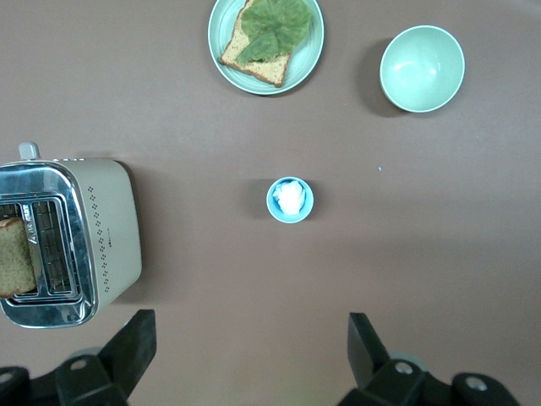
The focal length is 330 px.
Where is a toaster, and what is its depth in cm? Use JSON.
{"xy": [73, 240], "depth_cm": 46.6}
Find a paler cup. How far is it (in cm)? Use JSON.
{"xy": [290, 199], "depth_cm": 58.7}
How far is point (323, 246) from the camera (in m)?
0.636
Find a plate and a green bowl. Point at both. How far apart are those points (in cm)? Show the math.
Plate: at (308, 63), depth ≈ 57.5 cm
Green bowl: at (422, 69), depth ≈ 56.6 cm
Gap in the image plane ≈ 19.7 cm
Depth gap = 57.5 - 56.6 = 0.9 cm
Straight-line distance = sqrt(gap in the image plane^2 + depth gap^2) = sqrt(19.7^2 + 0.9^2) = 19.7 cm
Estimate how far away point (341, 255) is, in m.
0.637
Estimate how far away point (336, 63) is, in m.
0.584
